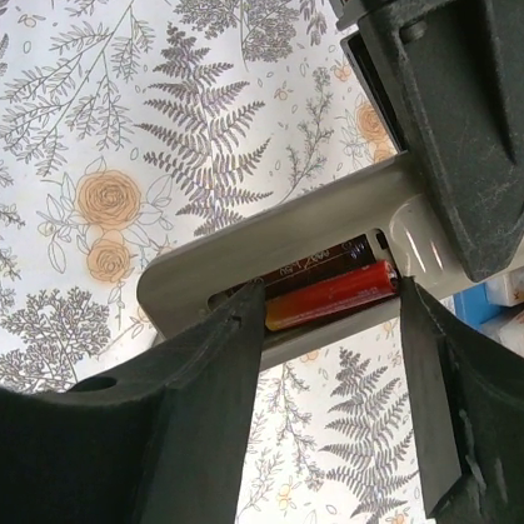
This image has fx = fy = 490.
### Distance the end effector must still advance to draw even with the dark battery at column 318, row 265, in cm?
Roughly 0.6 cm ahead of the tips.

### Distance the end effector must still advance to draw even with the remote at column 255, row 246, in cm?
Roughly 0.6 cm ahead of the tips.

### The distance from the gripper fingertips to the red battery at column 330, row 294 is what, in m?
Around 0.005 m to the red battery at column 330, row 294.

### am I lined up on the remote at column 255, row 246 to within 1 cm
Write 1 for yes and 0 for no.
0

